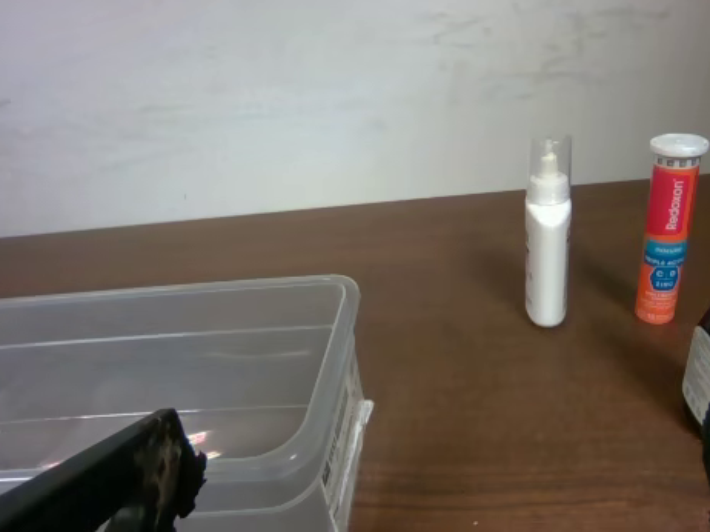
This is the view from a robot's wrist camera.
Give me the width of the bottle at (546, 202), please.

approximately 2.8 cm

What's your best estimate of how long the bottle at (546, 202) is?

approximately 13.9 cm

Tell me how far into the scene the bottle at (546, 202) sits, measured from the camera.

approximately 34.1 cm

